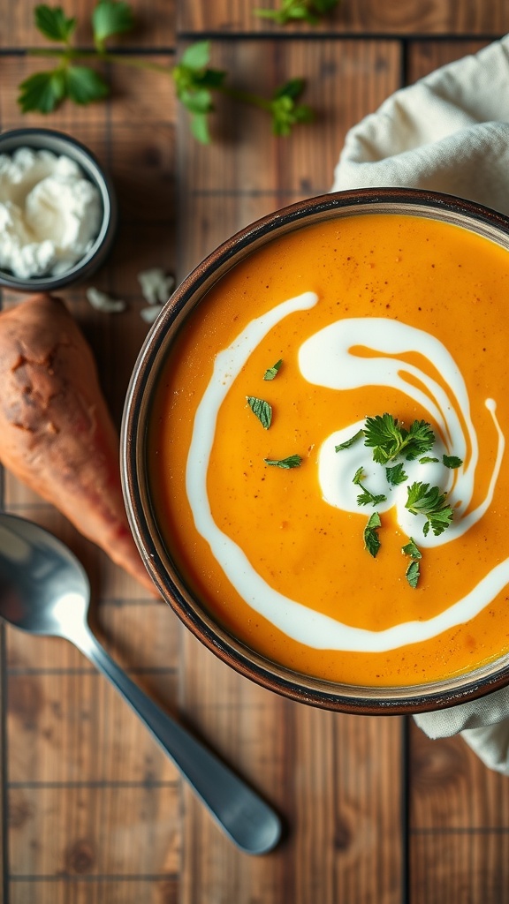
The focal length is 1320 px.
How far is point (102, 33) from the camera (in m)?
0.504
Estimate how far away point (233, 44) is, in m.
0.513
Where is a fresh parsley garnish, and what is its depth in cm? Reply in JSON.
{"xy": [397, 439], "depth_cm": 42.1}
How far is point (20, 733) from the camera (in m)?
0.523
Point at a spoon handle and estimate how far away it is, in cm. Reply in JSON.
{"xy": [194, 761], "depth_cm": 51.0}
